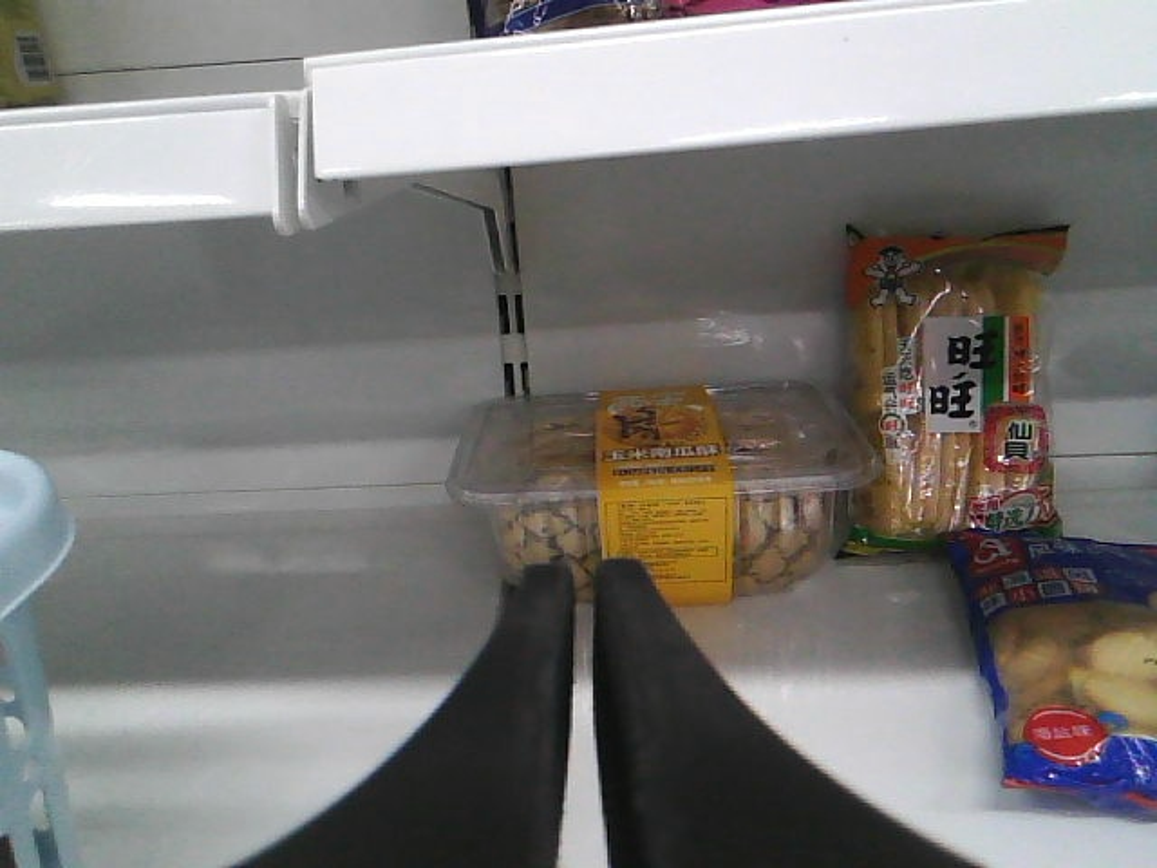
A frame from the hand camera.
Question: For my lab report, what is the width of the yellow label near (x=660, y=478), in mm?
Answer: 72

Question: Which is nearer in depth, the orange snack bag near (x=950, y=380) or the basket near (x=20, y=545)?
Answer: basket

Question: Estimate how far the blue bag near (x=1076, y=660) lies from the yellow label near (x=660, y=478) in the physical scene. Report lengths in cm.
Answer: 20.8

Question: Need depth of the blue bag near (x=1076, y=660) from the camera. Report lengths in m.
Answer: 0.403

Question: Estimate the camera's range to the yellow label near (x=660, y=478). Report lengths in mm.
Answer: 479

